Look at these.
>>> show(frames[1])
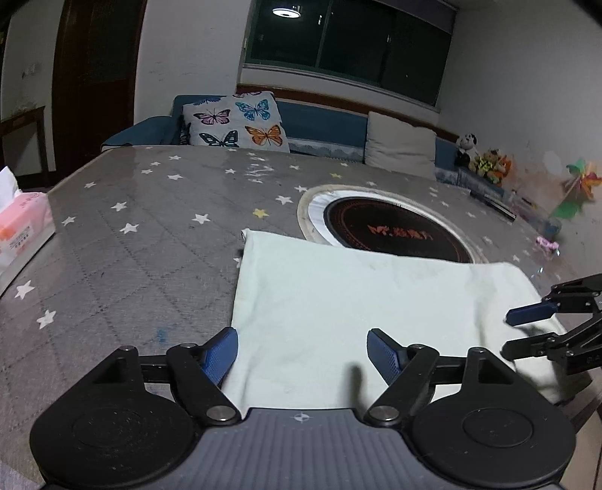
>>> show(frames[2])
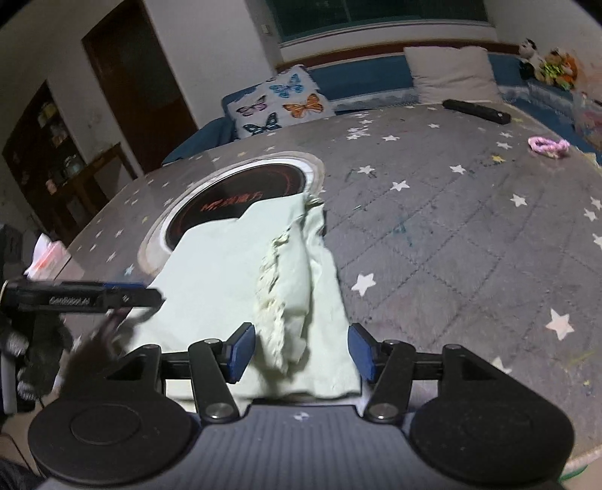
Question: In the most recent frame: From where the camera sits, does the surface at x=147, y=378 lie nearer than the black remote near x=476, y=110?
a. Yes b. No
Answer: a. Yes

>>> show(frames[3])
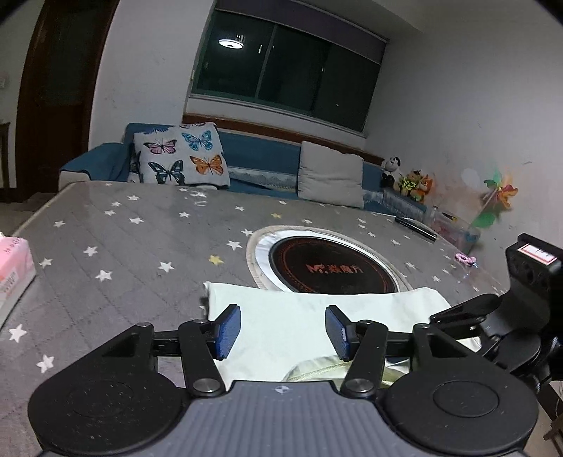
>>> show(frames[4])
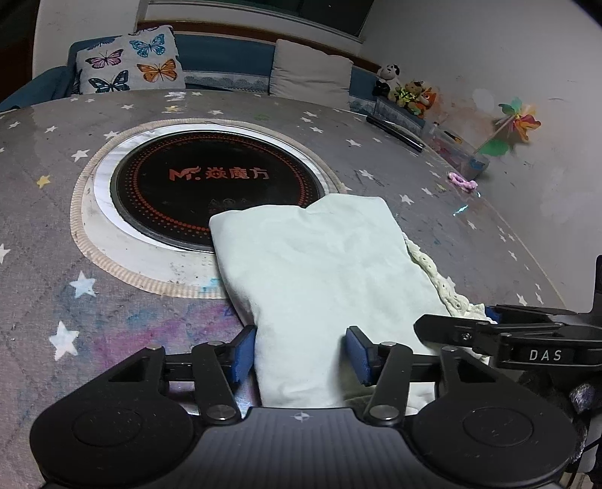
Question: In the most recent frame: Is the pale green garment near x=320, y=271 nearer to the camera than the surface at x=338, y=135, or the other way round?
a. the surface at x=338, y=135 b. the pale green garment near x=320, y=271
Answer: b. the pale green garment near x=320, y=271

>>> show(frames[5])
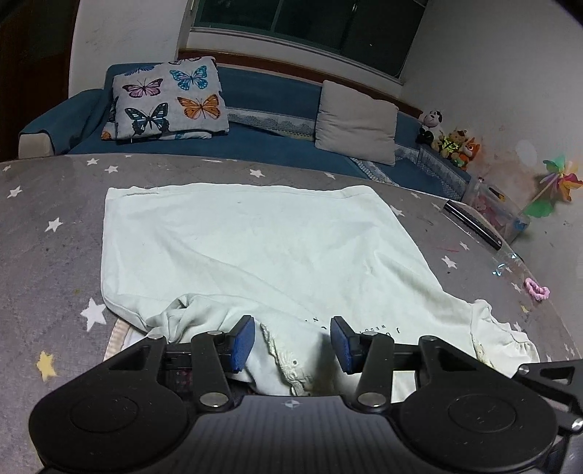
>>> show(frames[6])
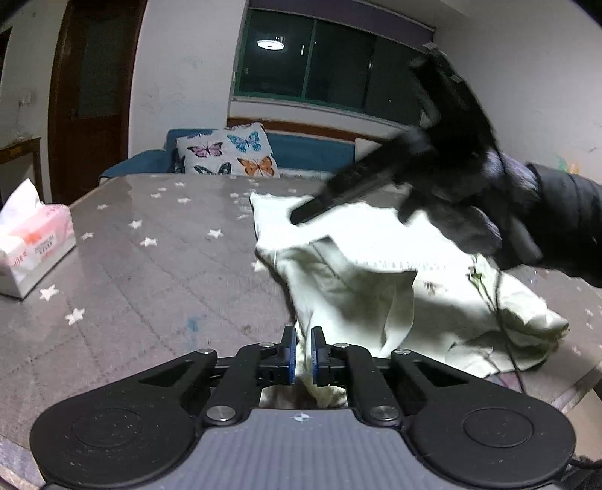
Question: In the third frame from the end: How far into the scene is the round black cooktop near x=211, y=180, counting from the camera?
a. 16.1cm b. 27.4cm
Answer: b. 27.4cm

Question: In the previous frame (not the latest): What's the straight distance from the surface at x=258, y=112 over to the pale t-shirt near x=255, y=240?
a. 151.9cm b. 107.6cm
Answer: a. 151.9cm

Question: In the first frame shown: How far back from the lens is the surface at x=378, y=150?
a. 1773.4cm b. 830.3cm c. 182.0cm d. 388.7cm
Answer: c. 182.0cm

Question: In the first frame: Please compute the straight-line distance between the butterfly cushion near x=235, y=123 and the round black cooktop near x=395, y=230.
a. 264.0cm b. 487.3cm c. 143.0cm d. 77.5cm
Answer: c. 143.0cm

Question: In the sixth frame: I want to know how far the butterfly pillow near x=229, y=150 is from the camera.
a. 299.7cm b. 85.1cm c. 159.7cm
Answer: c. 159.7cm

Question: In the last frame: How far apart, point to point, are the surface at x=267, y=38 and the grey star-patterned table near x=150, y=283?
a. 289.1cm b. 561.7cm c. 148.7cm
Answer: a. 289.1cm

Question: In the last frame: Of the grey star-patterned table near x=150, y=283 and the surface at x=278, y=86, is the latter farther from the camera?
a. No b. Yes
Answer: b. Yes

